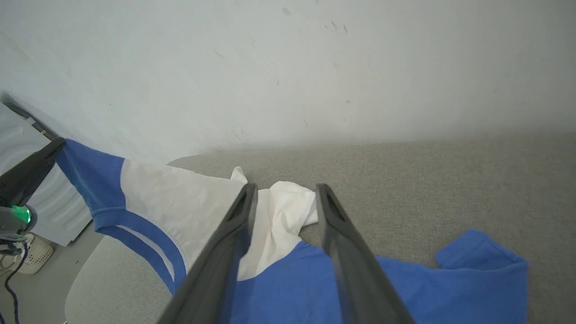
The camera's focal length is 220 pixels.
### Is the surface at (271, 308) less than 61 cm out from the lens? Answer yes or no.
Yes

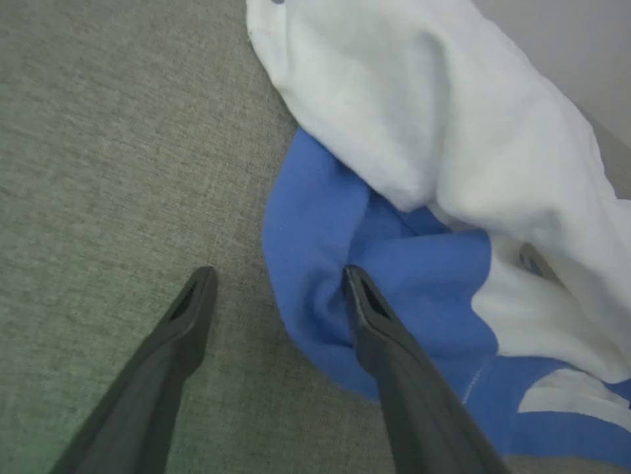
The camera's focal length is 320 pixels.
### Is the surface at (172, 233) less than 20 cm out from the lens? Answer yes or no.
Yes

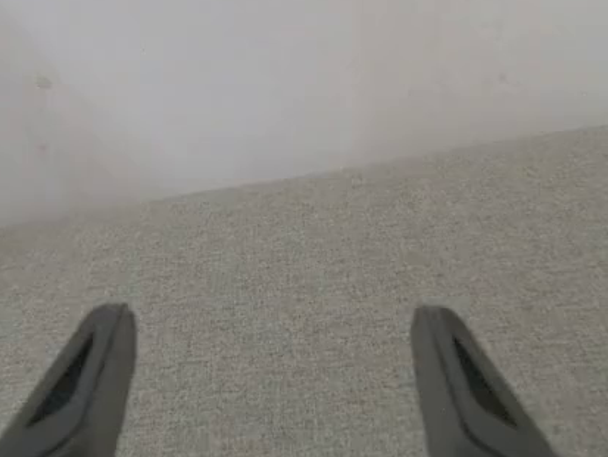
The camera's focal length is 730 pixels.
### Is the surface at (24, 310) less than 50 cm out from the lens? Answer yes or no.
Yes

